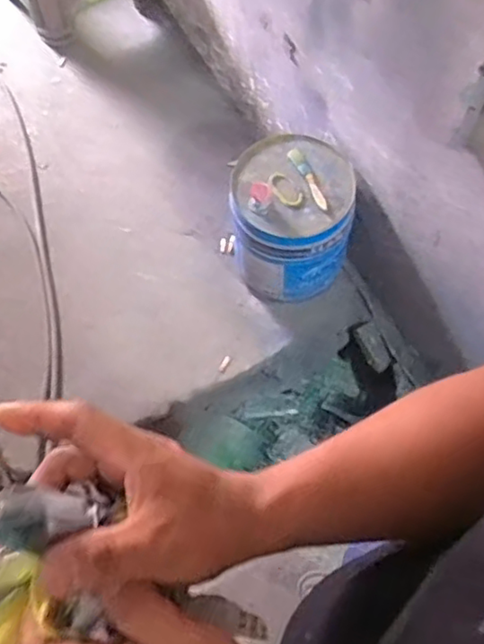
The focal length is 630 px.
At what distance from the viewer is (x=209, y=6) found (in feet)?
6.188

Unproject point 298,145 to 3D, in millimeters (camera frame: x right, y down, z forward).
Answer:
(131, -409, 1433)

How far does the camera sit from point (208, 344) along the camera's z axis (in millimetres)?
1635

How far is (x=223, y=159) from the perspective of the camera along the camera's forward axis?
6.450ft

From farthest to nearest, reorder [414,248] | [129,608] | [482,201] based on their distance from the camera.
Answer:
[414,248] > [482,201] > [129,608]

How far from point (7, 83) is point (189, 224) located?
889mm

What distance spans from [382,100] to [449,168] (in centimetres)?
22.2

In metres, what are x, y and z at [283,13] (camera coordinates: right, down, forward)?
(0.097, -0.723, 1.424)

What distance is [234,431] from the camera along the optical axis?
1728 mm

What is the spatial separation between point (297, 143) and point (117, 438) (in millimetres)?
1214

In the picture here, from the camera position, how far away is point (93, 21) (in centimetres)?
218.8

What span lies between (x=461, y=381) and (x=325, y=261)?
1.092m

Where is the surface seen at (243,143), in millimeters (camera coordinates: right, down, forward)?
(6, -569, 1973)

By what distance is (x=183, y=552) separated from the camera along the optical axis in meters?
0.319

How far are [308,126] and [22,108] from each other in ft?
3.463

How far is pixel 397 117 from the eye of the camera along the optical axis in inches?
46.47

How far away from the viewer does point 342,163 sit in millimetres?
1441

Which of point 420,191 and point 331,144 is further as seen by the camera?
point 331,144

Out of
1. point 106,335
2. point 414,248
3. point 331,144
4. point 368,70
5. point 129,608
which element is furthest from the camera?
point 106,335

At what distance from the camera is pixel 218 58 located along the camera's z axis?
2.014 meters

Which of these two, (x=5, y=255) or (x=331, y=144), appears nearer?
(x=331, y=144)

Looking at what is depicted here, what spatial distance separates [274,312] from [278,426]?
32.9 centimetres

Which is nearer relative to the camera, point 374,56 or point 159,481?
point 159,481
